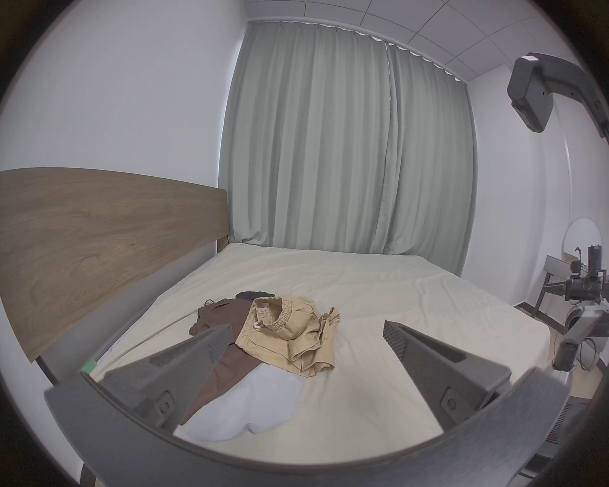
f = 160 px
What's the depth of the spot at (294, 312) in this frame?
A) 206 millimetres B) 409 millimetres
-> B
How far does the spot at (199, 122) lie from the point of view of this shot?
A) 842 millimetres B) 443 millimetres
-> A
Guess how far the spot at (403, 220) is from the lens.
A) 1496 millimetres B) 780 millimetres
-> A
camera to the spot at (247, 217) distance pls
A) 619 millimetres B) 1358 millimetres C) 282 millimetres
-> B
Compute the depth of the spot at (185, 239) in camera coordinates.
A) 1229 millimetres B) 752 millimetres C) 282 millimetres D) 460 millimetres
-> B
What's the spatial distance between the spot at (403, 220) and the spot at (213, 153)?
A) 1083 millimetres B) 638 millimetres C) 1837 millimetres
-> C
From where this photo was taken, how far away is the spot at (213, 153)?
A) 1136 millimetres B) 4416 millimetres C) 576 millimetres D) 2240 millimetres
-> A
